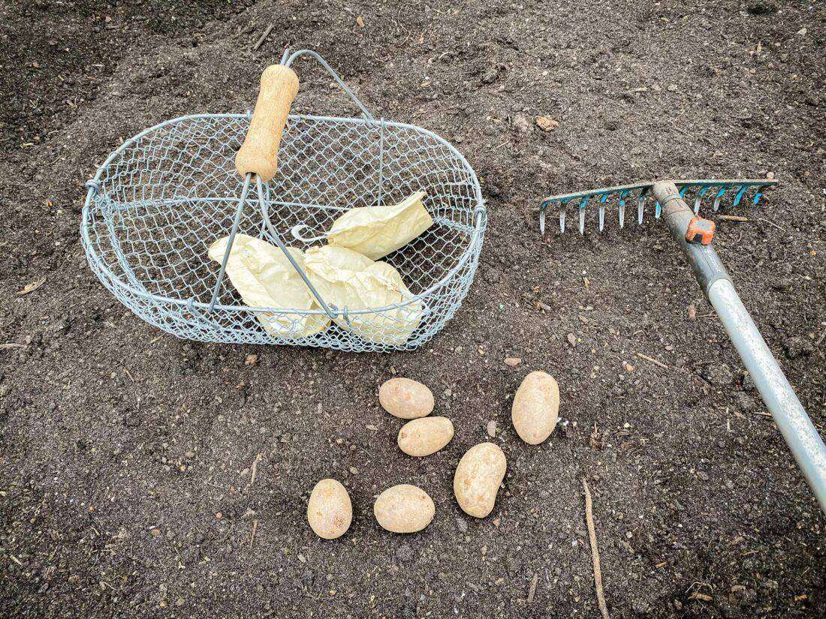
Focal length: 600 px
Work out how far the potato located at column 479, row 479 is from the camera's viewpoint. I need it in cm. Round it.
55 cm
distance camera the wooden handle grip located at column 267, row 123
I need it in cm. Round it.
52 cm
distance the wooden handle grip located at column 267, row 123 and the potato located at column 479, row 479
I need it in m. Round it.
0.37 m
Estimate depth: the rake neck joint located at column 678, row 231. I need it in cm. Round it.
63 cm
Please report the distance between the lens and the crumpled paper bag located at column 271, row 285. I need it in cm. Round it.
63 cm
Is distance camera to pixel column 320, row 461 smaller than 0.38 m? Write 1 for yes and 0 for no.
0
